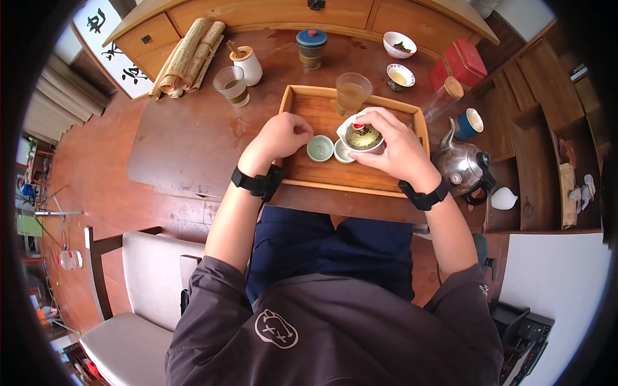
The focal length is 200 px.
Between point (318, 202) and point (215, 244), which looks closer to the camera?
point (215, 244)

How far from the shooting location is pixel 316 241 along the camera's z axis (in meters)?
0.49

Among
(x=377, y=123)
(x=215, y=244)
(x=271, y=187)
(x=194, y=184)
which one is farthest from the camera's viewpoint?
(x=194, y=184)

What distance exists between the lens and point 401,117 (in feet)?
1.53

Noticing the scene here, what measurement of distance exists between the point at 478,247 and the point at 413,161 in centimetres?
113.9

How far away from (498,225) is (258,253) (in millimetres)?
1891

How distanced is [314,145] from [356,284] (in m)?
0.32

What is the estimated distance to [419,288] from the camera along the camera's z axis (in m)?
1.04

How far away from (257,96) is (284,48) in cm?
21.2

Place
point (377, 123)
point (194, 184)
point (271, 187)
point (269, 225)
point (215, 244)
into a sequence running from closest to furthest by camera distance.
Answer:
point (377, 123) < point (215, 244) < point (271, 187) < point (194, 184) < point (269, 225)

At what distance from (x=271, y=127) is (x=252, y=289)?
0.41 meters

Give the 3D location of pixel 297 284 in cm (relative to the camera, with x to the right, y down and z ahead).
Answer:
(-3.8, 18.1, 39.0)

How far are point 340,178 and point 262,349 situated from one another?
0.36m

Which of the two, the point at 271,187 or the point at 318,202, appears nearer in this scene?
the point at 271,187

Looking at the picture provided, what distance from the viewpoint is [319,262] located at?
46.3 centimetres

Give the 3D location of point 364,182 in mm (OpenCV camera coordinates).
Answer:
(110, -38, 437)

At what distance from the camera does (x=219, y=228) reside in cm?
30.6

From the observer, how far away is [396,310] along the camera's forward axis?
29.2cm

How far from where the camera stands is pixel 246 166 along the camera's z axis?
29.4cm

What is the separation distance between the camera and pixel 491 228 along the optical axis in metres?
1.21

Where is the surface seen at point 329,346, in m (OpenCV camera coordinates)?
(0.020, 0.202, 0.216)

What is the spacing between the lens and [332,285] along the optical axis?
0.38 metres
